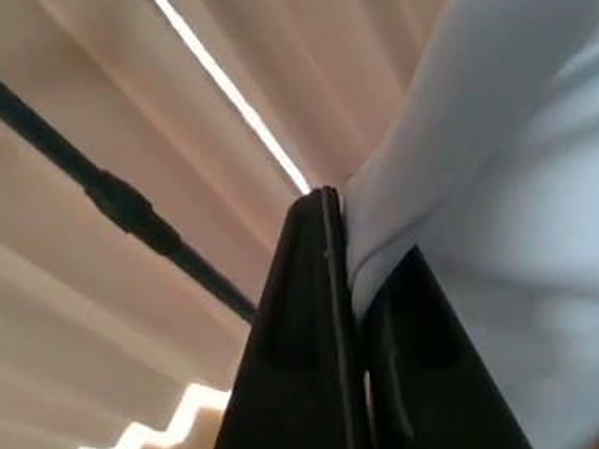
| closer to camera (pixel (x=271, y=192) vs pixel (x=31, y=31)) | pixel (x=31, y=31) |
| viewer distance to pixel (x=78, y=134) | 0.61 m |
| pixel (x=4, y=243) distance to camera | 0.68 m |
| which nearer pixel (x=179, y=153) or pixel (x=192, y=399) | pixel (x=179, y=153) |
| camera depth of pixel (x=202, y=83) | 0.60 m |
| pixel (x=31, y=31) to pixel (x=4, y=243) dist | 0.30 m |
